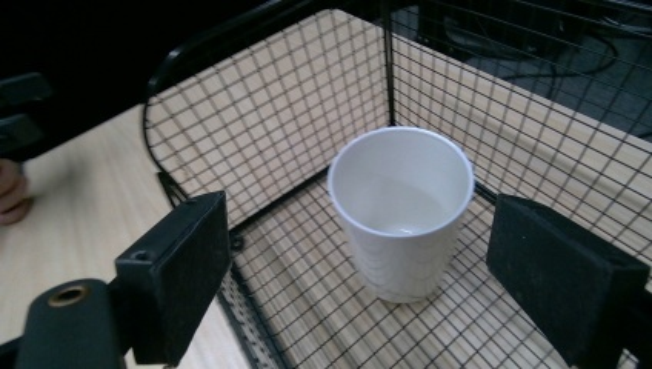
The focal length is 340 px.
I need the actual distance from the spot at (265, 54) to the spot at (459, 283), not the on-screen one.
My estimate is 42.3 cm.

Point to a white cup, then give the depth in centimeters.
(400, 214), 25.4 cm

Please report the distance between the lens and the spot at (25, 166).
42.9 cm.

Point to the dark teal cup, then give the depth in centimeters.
No dark teal cup in view, so I can't say.

